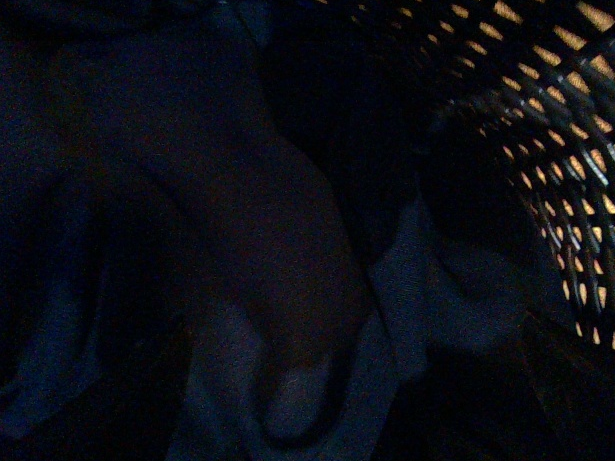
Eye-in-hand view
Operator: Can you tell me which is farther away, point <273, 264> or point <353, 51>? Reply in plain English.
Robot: Point <353, 51> is further.
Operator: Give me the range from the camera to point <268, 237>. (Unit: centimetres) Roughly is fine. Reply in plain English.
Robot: I'd estimate 12 centimeters.
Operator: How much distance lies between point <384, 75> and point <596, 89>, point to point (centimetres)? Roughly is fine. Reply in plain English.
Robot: Roughly 8 centimeters in a straight line.
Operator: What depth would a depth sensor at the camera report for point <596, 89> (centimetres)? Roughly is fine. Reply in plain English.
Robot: Point <596, 89> sits about 12 centimeters away.
